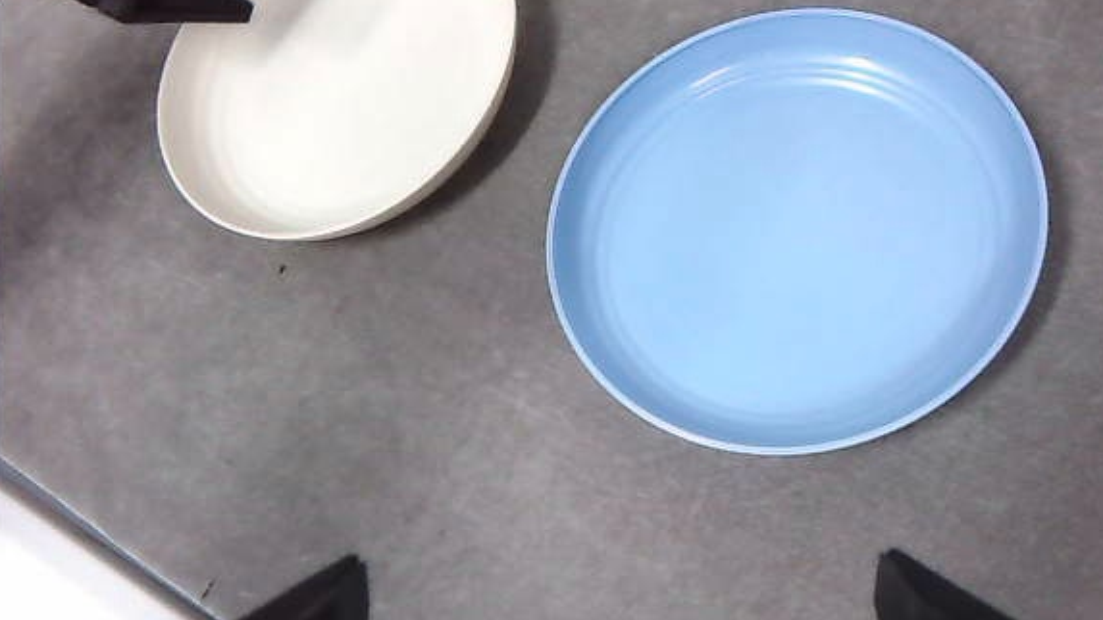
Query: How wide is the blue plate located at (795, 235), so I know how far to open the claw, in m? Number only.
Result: 0.198
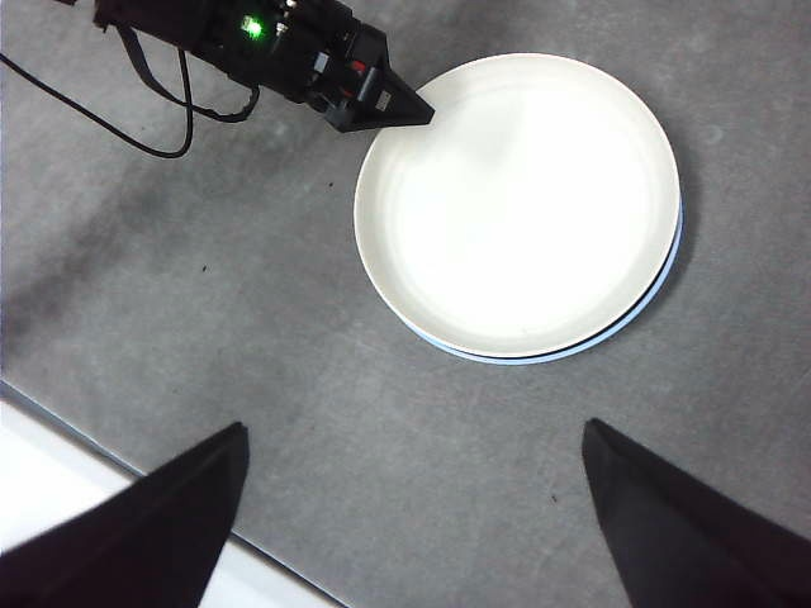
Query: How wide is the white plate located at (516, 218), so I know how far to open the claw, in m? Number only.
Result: 0.207
